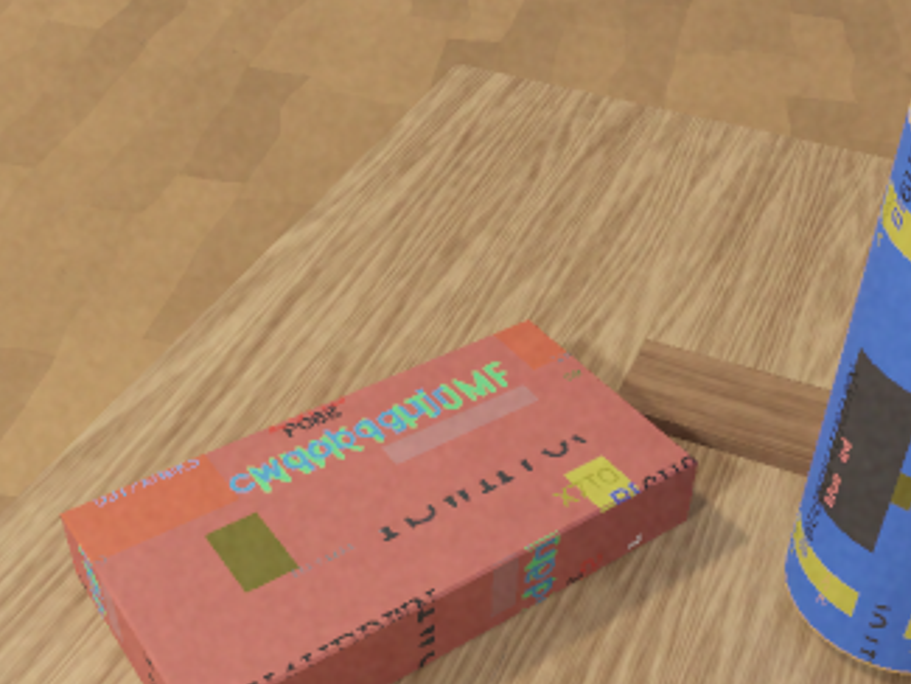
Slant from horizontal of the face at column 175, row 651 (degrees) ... 0°
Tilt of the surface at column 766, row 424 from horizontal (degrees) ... 0°
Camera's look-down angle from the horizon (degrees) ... 38°
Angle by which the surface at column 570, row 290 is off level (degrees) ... 0°
